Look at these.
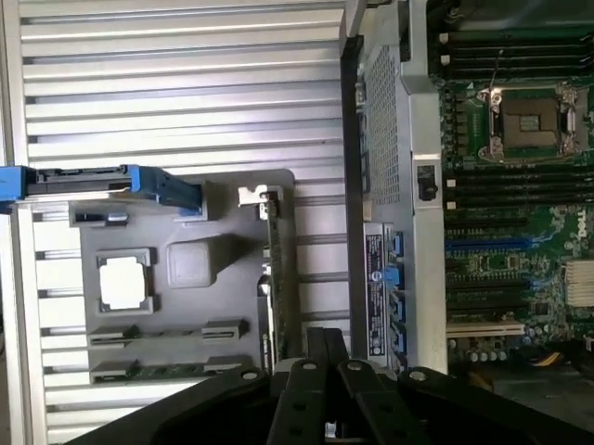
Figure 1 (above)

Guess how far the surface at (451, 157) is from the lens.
~35.3 centimeters
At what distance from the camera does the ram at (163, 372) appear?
~36.4 centimeters
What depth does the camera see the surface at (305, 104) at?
~37.3 centimeters
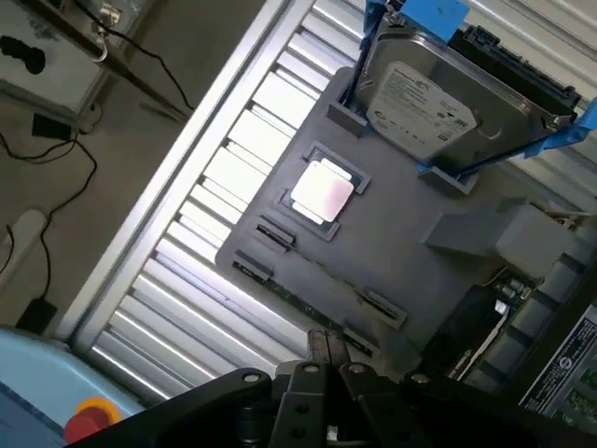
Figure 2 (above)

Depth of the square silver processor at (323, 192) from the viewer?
~30.2 centimeters
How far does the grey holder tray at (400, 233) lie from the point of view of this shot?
~31.5 centimeters
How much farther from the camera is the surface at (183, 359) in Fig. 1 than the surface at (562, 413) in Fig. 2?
8.1 centimeters
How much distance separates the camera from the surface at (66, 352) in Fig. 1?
~37.6 centimeters
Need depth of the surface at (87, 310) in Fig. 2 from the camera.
~33.5 centimeters
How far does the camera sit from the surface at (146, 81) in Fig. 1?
~37.4 centimeters
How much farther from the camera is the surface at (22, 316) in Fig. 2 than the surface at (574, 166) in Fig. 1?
84.2 centimeters
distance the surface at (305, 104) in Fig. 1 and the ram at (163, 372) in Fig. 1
~30.7 centimeters
